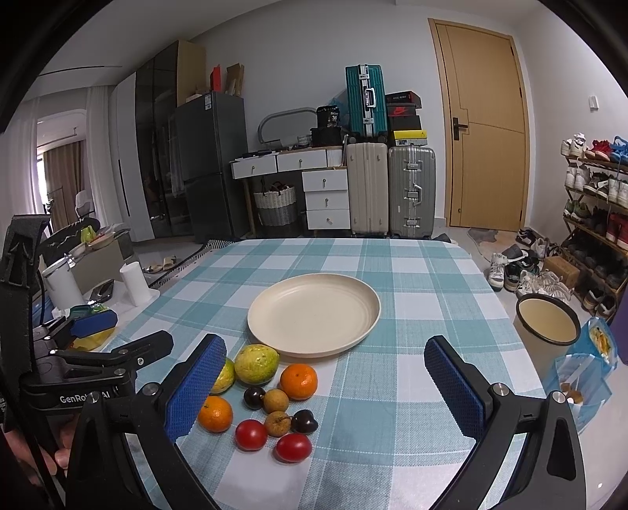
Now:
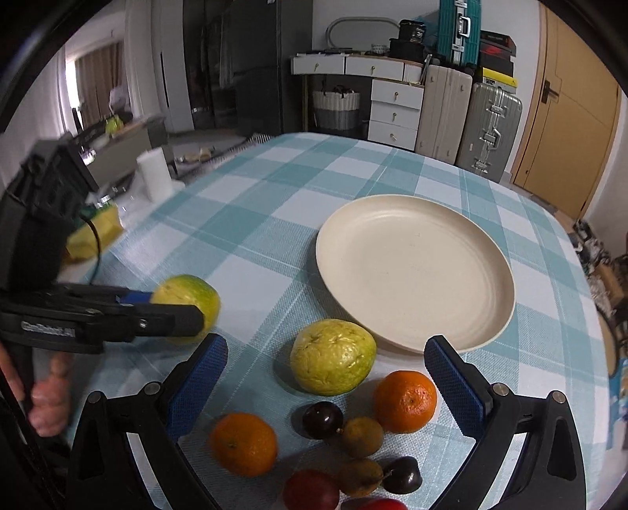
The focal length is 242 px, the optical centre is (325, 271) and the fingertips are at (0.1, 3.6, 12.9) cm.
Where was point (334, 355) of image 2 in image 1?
[251, 356]
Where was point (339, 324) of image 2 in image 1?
[255, 344]
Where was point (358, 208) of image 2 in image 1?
[275, 290]
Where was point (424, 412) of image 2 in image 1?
[310, 383]
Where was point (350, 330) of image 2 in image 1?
[260, 346]
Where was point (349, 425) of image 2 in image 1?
[266, 394]
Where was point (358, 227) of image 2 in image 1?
[276, 301]
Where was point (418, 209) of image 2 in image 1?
[317, 281]
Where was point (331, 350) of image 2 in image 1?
[250, 354]
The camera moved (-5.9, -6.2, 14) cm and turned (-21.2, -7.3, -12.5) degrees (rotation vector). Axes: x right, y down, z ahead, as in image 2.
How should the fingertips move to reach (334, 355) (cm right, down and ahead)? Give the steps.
In image 1: (251, 356)
Lens distortion: small
Without the rotation = (251, 356) rotated by (21.2, 7.3, 12.5) degrees = (280, 249)
Shift in y = 249 − 355 = -106 px
Pixels from centre = 249 − 271 = -22 px
Depth = (focal length × move down − pixels from centre × move ahead) / shift = (242 × (-6.2) − (-22) × 14) / (-106) = (-1500.4 − (-308)) / (-106) = -1192.4 / (-106) = 11.2 cm
Right of the camera ≈ 0.4 cm
Down from the camera ≈ 4.1 cm
From the fingertips = (right, down, depth) − fingertips = (0.4, 4.1, 11.2) − (0.1, 3.6, 12.9) = (0.3, 0.5, -1.7) cm
Between the fingers? yes
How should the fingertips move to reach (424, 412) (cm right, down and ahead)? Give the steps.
In image 1: (310, 383)
Lens distortion: too large to triangulate
Depth ≈ 11.2 cm
Right of the camera ≈ 5.7 cm
Down from the camera ≈ 8.0 cm
From the fingertips = (right, down, depth) − fingertips = (5.7, 8.0, 11.2) − (0.1, 3.6, 12.9) = (5.6, 4.4, -1.7) cm
Between the fingers? no
